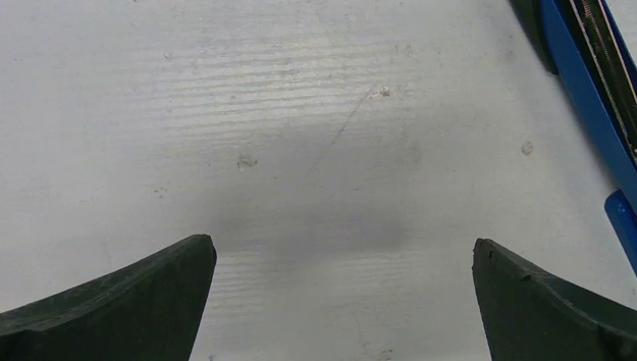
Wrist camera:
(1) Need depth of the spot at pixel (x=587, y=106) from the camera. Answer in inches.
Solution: In this image, the depth of the spot at pixel (x=587, y=106) is roughly 7.7 inches.
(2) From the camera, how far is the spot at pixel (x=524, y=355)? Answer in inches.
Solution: The estimated depth of the spot at pixel (x=524, y=355) from the camera is 3.8 inches.
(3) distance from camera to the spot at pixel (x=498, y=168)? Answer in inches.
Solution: Looking through the camera, the spot at pixel (x=498, y=168) is about 8.4 inches away.
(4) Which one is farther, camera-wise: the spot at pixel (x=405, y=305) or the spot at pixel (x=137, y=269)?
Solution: Between the spot at pixel (x=405, y=305) and the spot at pixel (x=137, y=269), the greater distance from the camera belongs to the spot at pixel (x=405, y=305).
